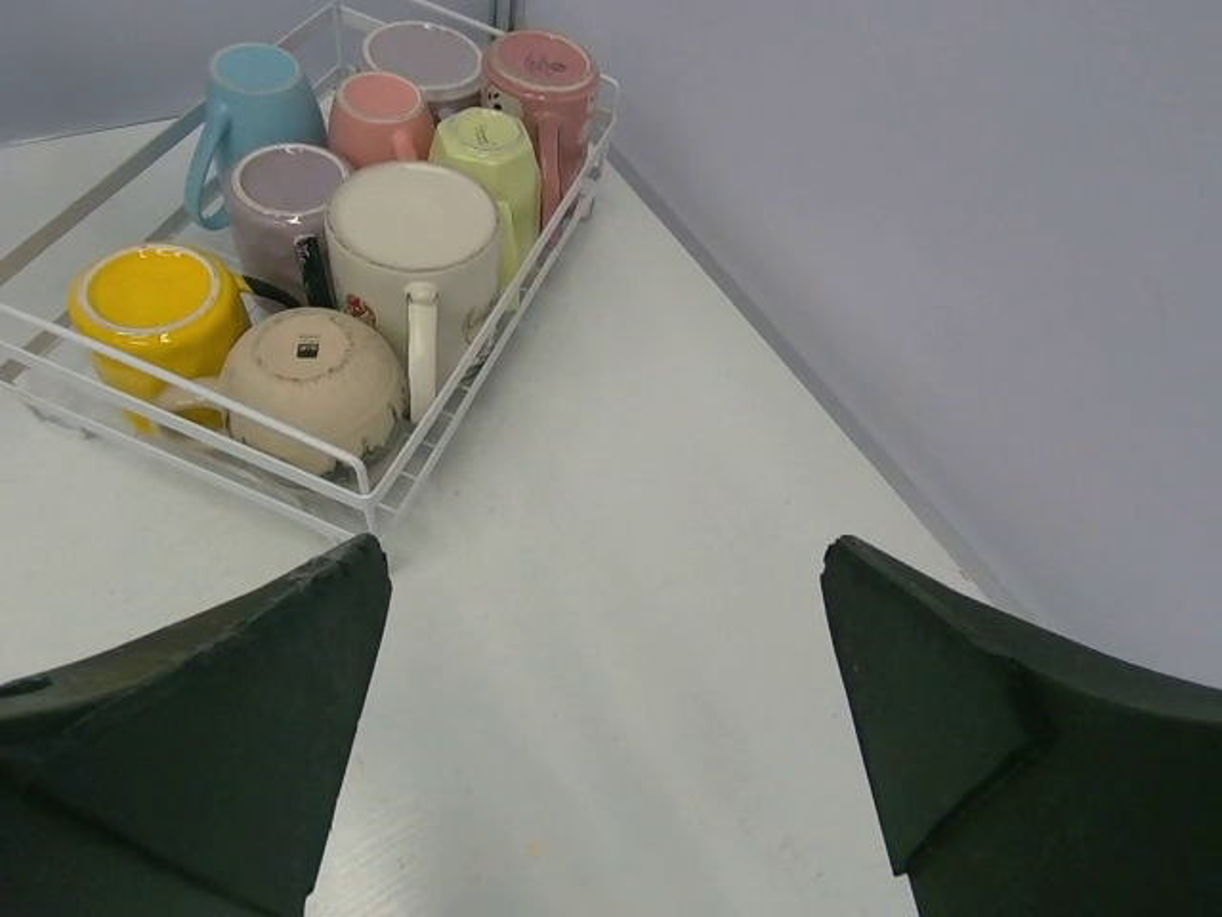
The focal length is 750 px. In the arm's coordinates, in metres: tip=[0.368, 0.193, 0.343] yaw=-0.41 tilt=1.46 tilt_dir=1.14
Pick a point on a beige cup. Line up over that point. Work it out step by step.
Beige cup: at (413, 228)
Where the gripper would land: (502, 805)
Offset right in the picture ≈ -0.085 m
Offset up in the picture ≈ 0.284 m
Picture right, in the arm's axes = (cos(yaw), sin(yaw)) = (cos(-0.41), sin(-0.41)) = (0.917, -0.399)
Picture up, in the arm's axes = (-sin(yaw), cos(yaw)) = (0.399, 0.917)
Move = offset right * picture right + offset up * picture up = -0.085 * (0.917, -0.399) + 0.284 * (0.399, 0.917) = (0.035, 0.294) m
New position = tip + move = (0.368, 0.193) + (0.035, 0.294) = (0.403, 0.487) m
Length of the move = sqrt(0.035^2 + 0.294^2) = 0.296 m
Lined up to begin with (within 0.02 m)? 0.296 >= 0.02, so no
